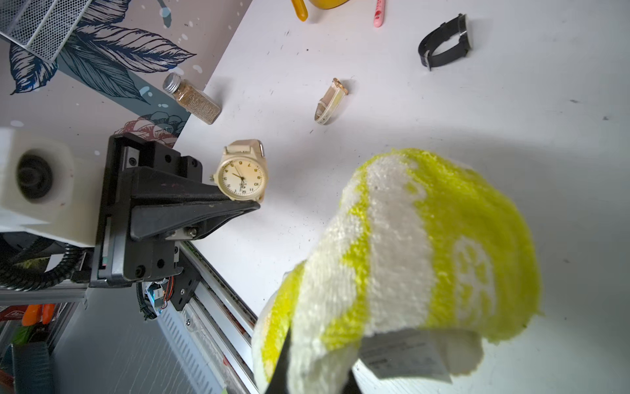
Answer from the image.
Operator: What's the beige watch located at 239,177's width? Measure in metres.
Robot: Best guess: 0.030m.
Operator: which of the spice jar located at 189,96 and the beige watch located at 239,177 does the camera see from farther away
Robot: The spice jar is the more distant one.
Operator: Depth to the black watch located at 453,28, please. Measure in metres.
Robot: It's 0.299m away.
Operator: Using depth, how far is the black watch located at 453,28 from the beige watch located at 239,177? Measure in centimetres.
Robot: About 34.8cm apart.
